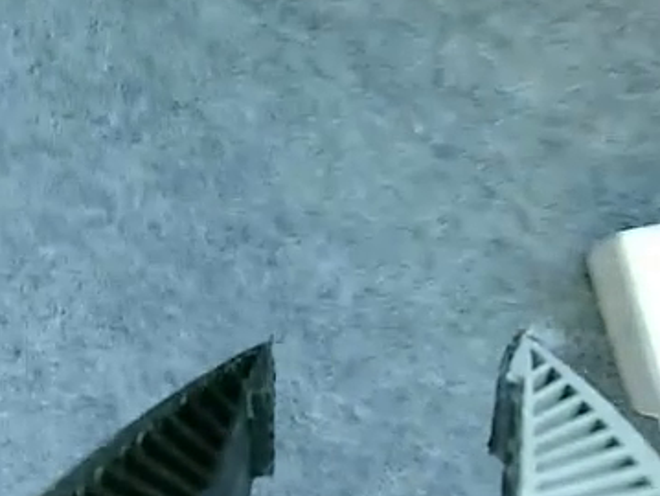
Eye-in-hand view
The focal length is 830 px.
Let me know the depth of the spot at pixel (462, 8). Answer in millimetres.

I'd estimate 251 millimetres.

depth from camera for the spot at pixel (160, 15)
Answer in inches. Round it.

Maybe 10 inches.

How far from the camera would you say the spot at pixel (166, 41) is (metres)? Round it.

I'd estimate 0.26 metres.

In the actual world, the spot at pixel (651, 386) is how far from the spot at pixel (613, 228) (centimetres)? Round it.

5 centimetres

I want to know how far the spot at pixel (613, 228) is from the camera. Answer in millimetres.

That's 236 millimetres.

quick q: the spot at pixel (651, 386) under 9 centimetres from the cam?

No

